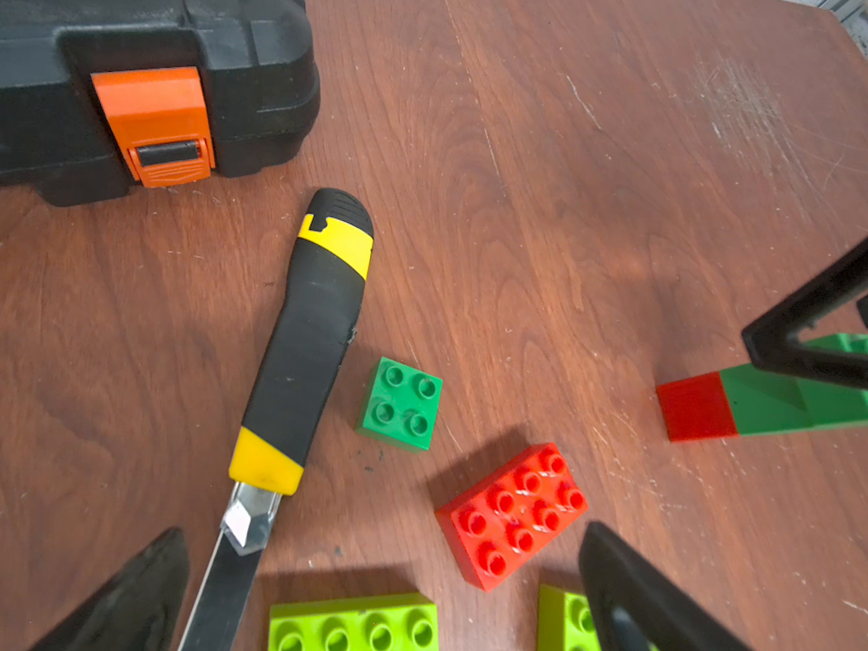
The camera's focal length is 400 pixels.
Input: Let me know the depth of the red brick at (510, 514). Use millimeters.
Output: I'd say 173 millimeters.
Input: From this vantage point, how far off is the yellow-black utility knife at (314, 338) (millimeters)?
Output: It's roughly 182 millimeters from the lens.
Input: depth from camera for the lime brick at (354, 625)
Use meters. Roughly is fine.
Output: Close to 0.15 meters.
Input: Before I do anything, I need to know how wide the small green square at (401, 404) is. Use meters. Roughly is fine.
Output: It measures about 0.03 meters.
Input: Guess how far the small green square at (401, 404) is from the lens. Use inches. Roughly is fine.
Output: 7 inches.
